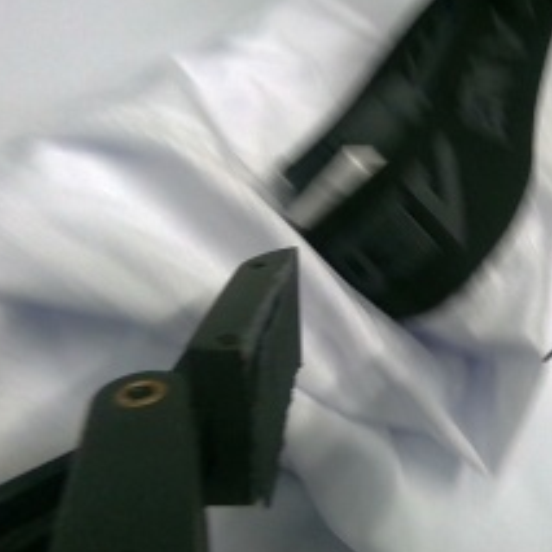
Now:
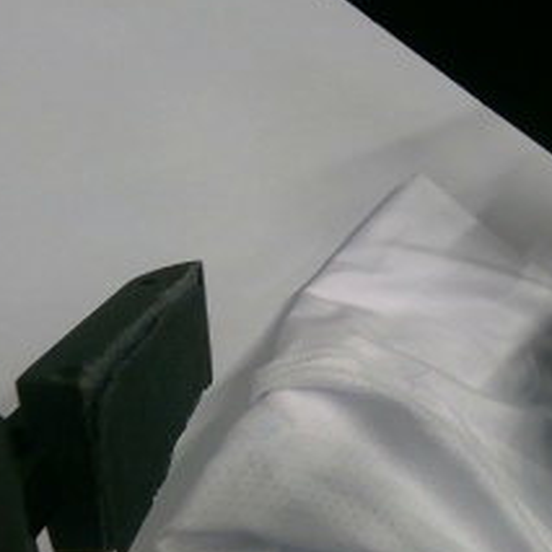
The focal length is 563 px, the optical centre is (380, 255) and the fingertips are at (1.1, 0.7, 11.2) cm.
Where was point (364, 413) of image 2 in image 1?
[147, 172]
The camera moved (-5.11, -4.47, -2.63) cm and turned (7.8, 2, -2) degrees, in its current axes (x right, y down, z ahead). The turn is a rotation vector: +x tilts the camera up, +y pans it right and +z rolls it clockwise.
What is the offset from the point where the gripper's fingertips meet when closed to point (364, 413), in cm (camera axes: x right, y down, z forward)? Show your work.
Match in image 1: (147, 172)
Lens distortion: small
With the camera's turn undone = (147, 172) rotated by (-7.8, -2, 2) degrees = (128, 240)
Disparity in x = 128 - 364 = -236 px
Pixels from centre = 128 - 380 = -252 px
Depth = (focal length × move right - pixels from centre × move ahead) / disparity = (563 × (-5.11) - (-252) × (-2.63)) / (-236) = (-2876.93 - 662.76) / (-236) = -3539.69 / (-236) = 15.0 cm
Right of the camera = (x - centre x) × depth / focal length = (364 - 380) × 15.0 / 563 = -0.4 cm
Down from the camera = (y - centre y) × depth / focal length = (413 - 255) × 15.0 / 563 = 4.2 cm
Offset = (right, down, depth) - fingertips = (-0.4, 4.2, 15.0) - (1.1, 0.7, 11.2) = (-1.5, 3.5, 3.8) cm
Would closing now pinch that exact spot? no
